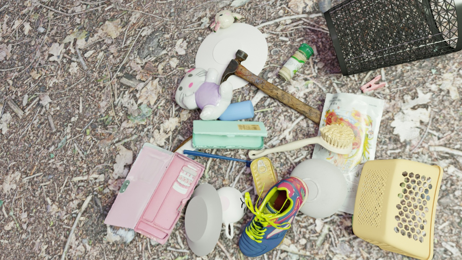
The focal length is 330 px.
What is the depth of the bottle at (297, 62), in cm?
89.8
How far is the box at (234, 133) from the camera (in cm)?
84.0
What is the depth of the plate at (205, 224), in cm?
80.8
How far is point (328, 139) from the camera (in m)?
0.75
